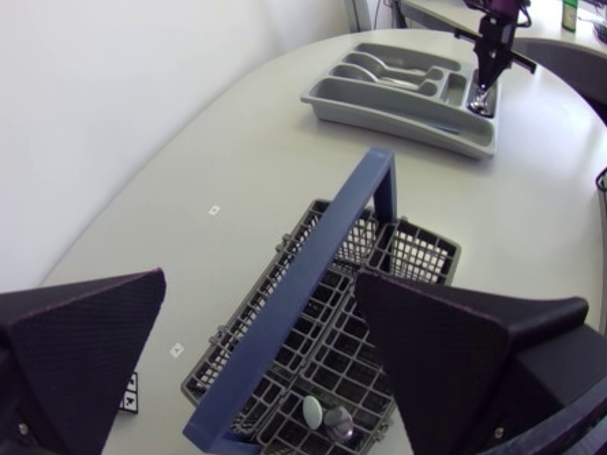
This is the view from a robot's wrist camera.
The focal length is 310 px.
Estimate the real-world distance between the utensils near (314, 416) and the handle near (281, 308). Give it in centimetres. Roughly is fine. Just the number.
10
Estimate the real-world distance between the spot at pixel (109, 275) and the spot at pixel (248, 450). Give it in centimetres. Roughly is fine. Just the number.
41
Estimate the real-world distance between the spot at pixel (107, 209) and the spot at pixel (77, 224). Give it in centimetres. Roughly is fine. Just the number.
8
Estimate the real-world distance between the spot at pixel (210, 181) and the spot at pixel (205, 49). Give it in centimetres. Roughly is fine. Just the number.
39
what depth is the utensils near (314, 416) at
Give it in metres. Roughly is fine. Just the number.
0.18
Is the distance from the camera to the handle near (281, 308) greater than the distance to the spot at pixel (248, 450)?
No.
